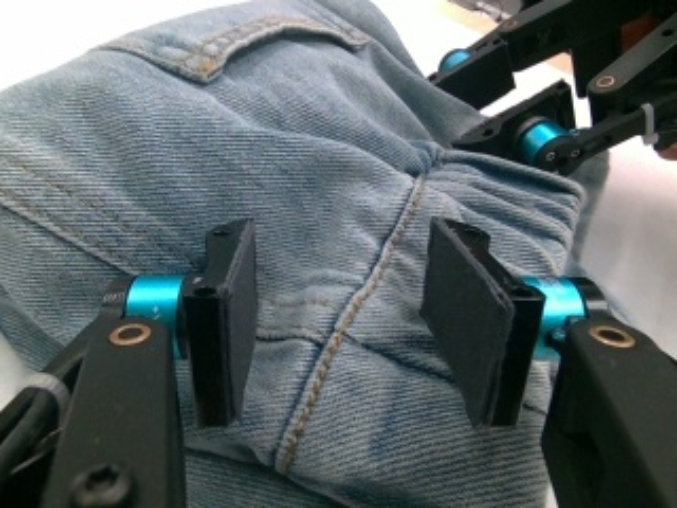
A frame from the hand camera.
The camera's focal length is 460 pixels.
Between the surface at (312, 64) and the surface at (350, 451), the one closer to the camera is the surface at (350, 451).
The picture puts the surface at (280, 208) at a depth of 0.103 metres.
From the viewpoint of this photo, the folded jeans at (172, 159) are 0.106 metres away.
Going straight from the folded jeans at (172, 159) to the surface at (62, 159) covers 0.024 metres.
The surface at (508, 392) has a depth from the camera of 0.077 metres.
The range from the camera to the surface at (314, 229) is 0.110 metres.
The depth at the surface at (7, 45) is 0.196 metres.
